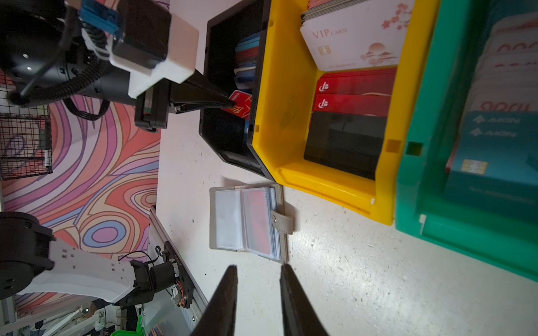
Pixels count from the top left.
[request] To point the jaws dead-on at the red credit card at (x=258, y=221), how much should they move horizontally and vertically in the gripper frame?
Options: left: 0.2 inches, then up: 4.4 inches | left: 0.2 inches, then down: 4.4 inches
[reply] left: 0.2 inches, then down: 4.4 inches
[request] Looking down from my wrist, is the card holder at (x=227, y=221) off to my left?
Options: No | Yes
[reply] Yes
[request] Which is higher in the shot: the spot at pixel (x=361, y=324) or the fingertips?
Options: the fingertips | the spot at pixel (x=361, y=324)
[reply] the fingertips
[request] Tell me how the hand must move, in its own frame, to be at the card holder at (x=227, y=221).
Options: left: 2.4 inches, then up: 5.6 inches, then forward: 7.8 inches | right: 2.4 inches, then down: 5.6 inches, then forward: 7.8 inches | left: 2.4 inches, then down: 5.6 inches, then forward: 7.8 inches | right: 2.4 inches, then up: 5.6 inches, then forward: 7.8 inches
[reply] left: 2.4 inches, then down: 5.6 inches, then forward: 7.8 inches
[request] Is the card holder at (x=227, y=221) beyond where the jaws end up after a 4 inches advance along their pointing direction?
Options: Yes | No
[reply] Yes
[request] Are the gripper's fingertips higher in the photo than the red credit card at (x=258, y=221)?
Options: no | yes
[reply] no
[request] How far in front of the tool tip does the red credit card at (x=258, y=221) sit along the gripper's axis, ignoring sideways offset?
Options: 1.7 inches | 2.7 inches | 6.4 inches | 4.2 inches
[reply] 6.4 inches
